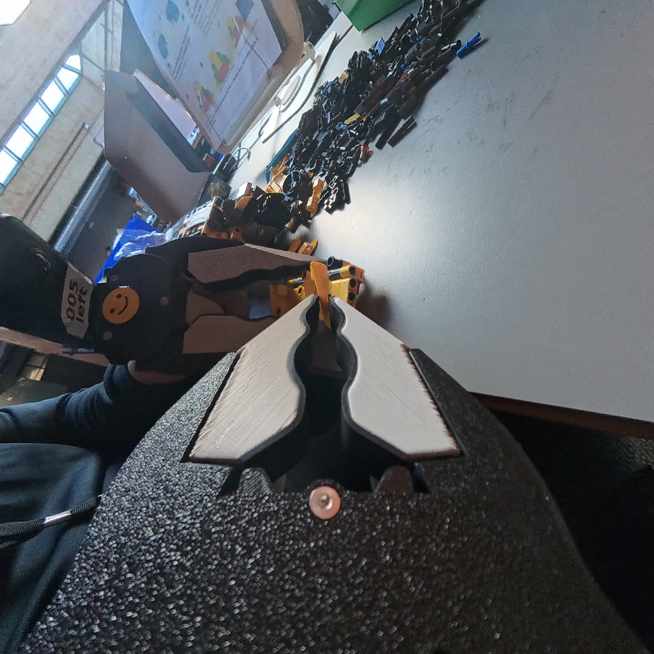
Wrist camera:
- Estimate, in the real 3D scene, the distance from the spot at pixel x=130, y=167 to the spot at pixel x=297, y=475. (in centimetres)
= 103.0
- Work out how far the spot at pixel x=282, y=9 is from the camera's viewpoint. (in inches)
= 15.4
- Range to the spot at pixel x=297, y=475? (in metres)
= 0.233
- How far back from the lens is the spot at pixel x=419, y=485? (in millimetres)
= 60
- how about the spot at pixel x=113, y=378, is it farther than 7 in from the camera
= Yes.
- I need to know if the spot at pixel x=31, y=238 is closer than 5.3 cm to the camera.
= No.
